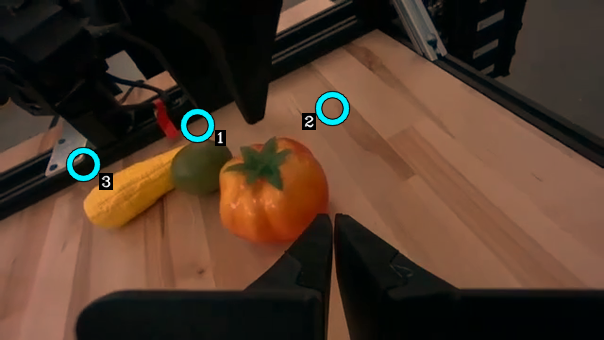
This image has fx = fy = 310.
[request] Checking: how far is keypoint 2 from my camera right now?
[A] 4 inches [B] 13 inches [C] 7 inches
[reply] [B]
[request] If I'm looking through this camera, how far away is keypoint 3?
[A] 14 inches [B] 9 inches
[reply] [A]
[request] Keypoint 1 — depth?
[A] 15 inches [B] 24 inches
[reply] [A]
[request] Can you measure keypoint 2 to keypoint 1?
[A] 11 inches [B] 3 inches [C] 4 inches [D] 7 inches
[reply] [D]
